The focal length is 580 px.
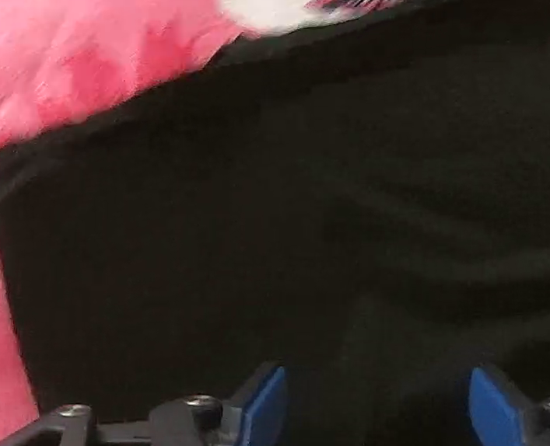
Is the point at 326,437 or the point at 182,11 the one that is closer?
the point at 326,437

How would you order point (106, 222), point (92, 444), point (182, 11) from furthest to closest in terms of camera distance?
point (182, 11), point (106, 222), point (92, 444)

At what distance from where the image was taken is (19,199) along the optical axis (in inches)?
10.10

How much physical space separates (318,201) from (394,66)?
9.3 cm

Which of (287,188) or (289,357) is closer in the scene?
(289,357)

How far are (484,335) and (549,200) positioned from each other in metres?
0.076

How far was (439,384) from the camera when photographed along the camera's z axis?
0.206m

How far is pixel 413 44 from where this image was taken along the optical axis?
0.970ft

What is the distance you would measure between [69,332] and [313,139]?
14.2 cm

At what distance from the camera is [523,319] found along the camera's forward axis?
0.704 ft

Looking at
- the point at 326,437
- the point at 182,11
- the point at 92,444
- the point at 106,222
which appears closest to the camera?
the point at 92,444

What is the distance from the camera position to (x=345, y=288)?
0.233 meters

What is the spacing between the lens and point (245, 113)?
0.932 feet

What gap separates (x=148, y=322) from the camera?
0.230 metres

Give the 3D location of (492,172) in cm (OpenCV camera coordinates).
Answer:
(10.0, -2.4, 25.3)

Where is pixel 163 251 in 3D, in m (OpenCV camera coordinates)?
(-0.048, 0.012, 0.246)

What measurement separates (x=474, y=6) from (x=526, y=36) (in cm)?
3.5

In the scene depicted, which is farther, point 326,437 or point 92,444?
point 326,437

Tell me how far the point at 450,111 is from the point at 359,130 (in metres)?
0.048

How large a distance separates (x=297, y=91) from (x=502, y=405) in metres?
0.217

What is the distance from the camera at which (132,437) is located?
9.3 cm

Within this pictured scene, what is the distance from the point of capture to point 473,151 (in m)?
0.260

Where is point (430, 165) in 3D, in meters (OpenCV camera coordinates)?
(0.071, -0.027, 0.258)
